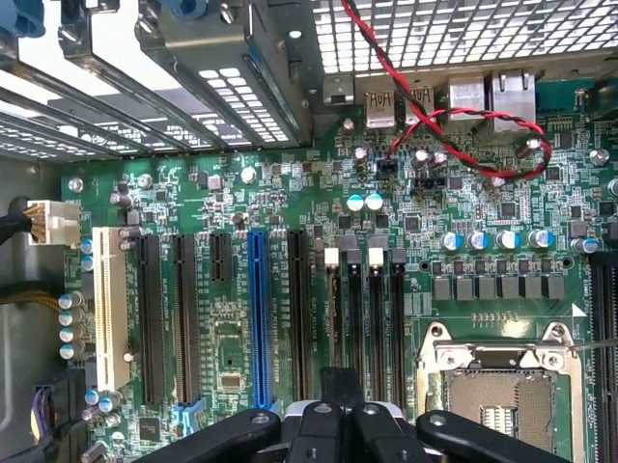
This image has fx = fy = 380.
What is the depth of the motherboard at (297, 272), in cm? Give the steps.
True span: about 27.7 cm
Endpoints: (66, 272), (593, 272)
Span in pixels = 593 - 66 = 527 px
Distance from the camera = focal length * true span / span in pixels = 380 * 27.7 / 527 = 20.0 cm
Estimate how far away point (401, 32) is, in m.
0.126
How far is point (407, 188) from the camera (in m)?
0.191
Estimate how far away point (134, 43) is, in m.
0.096
